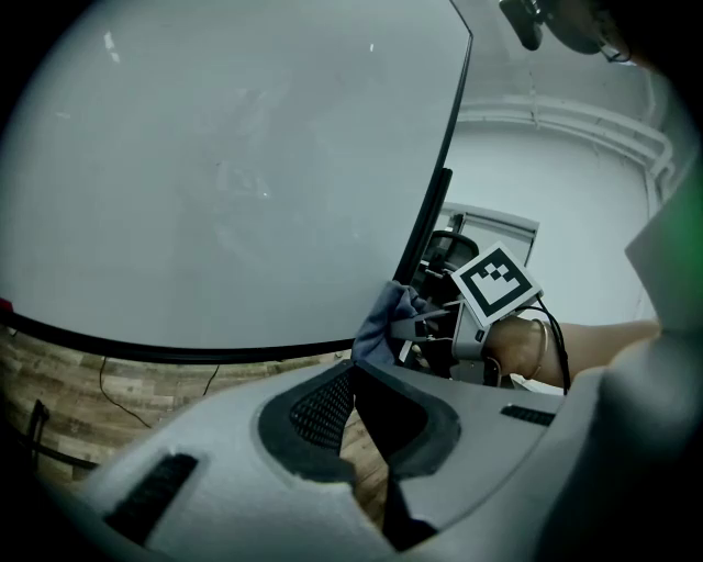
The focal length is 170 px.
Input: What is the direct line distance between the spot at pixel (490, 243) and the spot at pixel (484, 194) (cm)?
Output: 46.1
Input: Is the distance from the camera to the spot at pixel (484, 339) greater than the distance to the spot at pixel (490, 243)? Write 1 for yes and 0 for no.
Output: 0
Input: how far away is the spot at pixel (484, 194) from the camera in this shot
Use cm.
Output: 119.1
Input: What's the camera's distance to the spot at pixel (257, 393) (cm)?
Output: 6.2
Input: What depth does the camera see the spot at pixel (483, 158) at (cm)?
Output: 115.4
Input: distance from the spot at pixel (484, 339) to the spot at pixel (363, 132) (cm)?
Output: 23.2
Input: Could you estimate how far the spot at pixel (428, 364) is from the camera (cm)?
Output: 20.4
